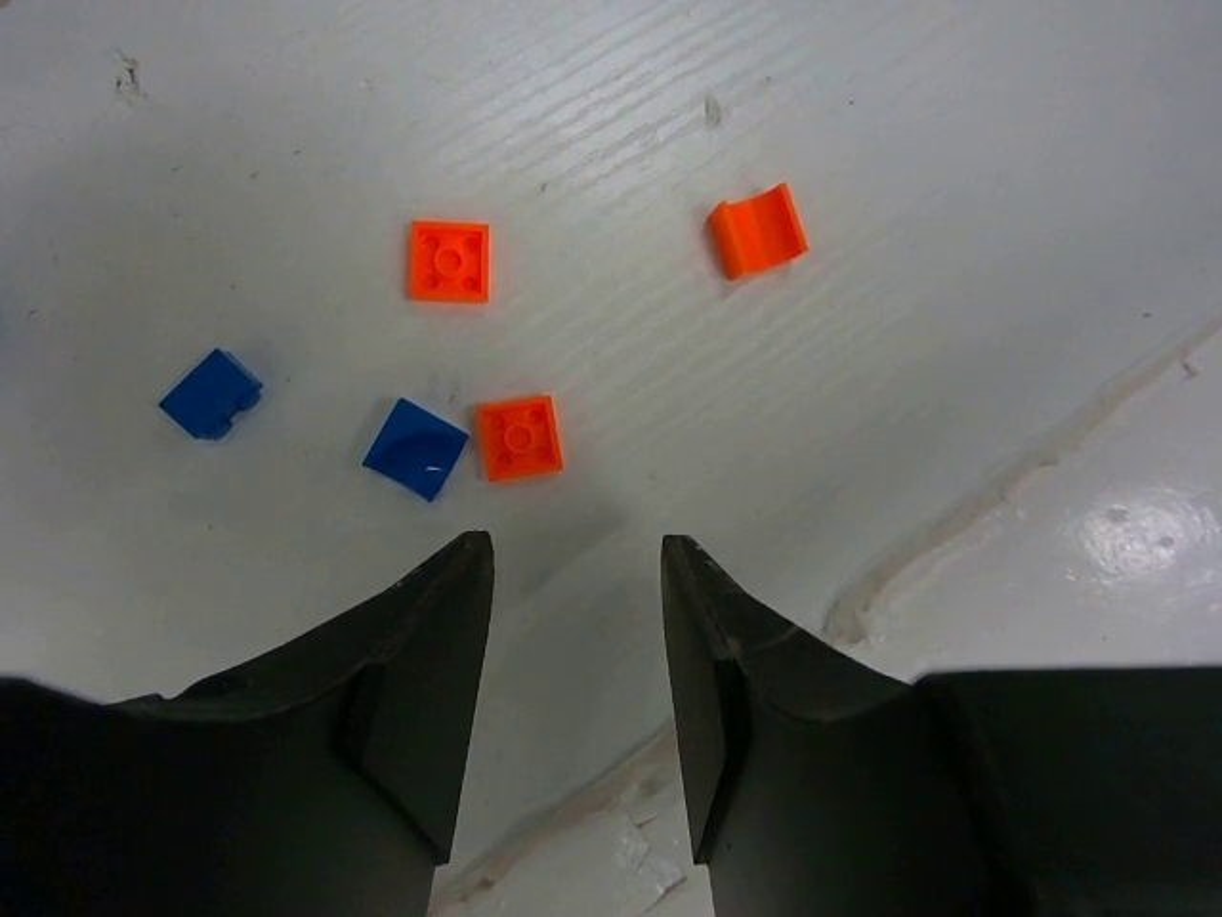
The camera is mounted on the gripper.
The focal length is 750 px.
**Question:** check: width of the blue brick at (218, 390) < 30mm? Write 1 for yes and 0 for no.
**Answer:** 1

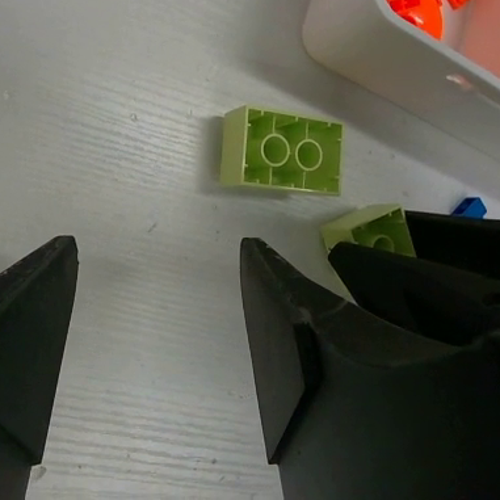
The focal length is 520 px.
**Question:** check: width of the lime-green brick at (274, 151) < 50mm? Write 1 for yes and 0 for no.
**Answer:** 1

